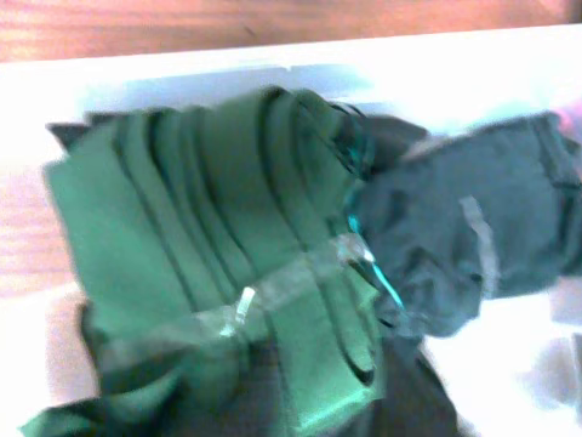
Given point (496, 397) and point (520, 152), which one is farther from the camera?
point (496, 397)

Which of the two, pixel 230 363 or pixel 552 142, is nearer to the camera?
pixel 230 363

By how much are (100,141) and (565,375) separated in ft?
1.204

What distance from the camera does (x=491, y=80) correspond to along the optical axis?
0.724 feet

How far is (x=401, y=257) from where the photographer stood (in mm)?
218

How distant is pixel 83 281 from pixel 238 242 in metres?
0.074

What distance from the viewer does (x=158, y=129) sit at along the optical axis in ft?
0.576

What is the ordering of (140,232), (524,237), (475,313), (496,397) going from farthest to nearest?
(496,397) > (524,237) > (475,313) > (140,232)

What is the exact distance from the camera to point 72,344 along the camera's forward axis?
0.281m

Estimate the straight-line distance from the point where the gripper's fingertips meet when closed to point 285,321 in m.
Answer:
0.081

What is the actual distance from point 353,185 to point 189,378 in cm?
11.4

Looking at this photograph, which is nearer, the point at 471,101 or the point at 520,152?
the point at 471,101

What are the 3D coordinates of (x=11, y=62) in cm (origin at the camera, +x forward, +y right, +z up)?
(29.5, -19.9, 11.1)

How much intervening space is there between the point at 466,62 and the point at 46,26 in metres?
0.293

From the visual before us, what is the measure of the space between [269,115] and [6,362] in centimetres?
25.1

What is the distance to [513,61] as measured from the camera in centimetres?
20.1

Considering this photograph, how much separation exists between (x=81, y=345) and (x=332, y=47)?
0.254m

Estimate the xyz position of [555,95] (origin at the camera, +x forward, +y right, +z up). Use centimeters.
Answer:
(25.8, 18.3, 8.5)

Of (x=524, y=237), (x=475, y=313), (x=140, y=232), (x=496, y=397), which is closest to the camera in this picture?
(x=140, y=232)

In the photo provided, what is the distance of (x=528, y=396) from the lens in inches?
11.73

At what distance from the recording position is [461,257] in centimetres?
24.2

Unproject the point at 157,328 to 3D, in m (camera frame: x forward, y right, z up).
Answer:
(0.181, -0.060, -0.049)

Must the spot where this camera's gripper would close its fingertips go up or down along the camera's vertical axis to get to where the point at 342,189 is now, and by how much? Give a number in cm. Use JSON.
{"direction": "up", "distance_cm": 4.7}

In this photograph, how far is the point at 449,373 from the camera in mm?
294

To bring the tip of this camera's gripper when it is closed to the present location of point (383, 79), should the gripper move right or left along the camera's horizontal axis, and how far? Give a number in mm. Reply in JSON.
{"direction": "right", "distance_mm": 42}

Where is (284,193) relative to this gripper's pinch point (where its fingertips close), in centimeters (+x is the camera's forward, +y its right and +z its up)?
(8.1, -0.9, 4.5)

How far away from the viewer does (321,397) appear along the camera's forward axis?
17.0cm
